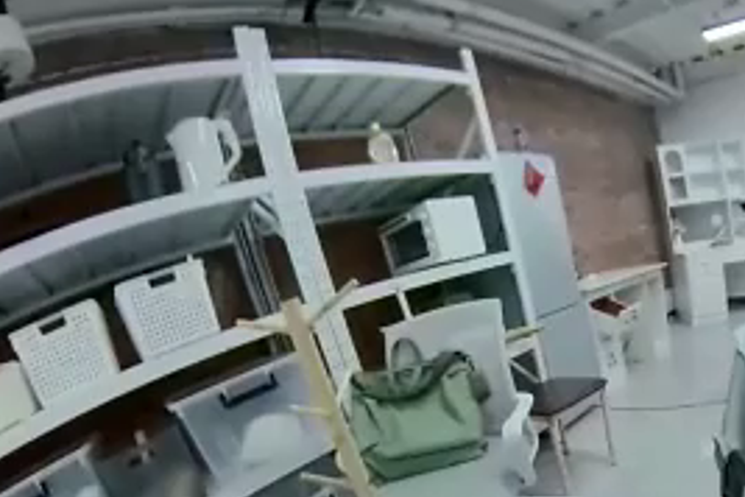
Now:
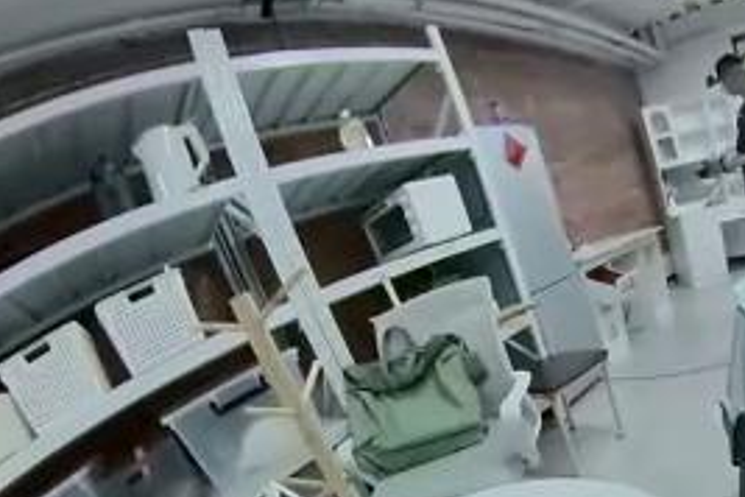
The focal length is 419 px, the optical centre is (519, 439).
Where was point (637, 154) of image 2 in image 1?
[649, 191]
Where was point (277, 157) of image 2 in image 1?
[305, 161]
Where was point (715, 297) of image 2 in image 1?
[712, 336]
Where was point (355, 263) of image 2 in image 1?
[371, 273]
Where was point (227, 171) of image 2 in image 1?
[257, 169]
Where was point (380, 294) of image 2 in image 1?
[393, 305]
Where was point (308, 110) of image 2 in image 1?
[338, 117]
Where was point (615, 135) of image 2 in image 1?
[629, 170]
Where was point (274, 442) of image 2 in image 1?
[277, 439]
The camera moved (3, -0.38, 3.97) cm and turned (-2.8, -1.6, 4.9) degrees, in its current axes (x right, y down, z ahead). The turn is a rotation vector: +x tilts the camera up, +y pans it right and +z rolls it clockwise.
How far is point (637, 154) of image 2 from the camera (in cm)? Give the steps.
Same point in image 1: (649, 191)
Lens distortion: too large to triangulate
Depth by eye ≈ 383.9 cm
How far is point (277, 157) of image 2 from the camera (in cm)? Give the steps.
Same point in image 1: (305, 161)
Lens distortion: too large to triangulate
Depth by eye ≈ 155.5 cm
